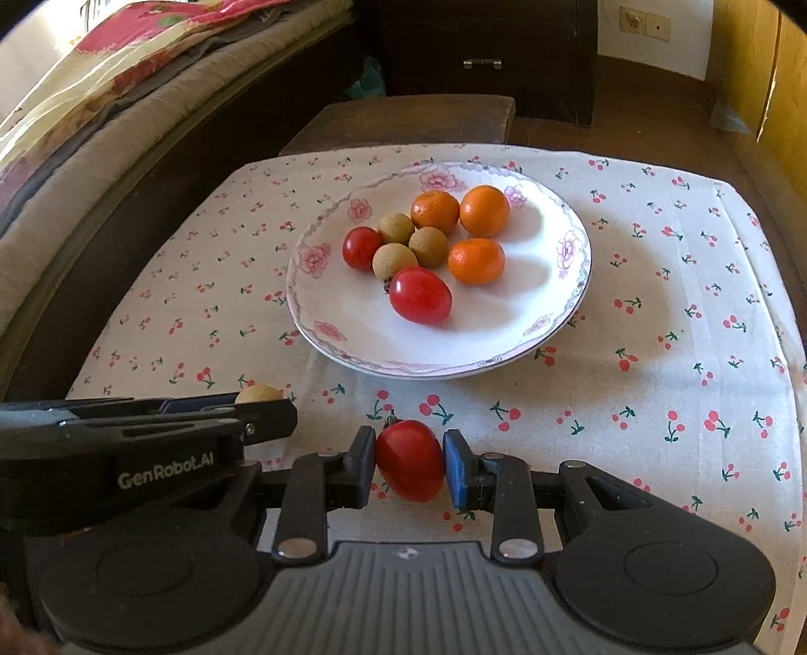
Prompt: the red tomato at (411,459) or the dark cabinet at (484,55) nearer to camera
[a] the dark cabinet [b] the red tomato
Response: [b]

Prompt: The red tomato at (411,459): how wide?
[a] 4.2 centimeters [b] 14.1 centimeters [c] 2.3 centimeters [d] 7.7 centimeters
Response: [c]

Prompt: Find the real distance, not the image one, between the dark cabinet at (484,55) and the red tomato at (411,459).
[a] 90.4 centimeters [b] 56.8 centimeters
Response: [a]

